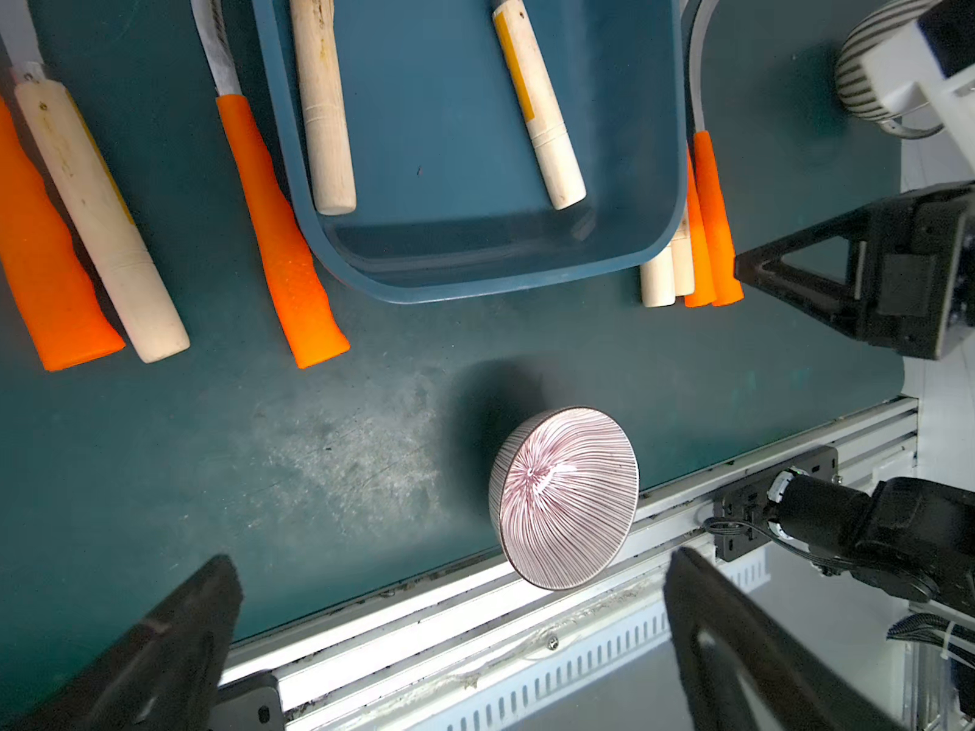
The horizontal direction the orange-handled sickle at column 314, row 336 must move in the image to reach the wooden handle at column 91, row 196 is left.
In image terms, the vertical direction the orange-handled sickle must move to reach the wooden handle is up.
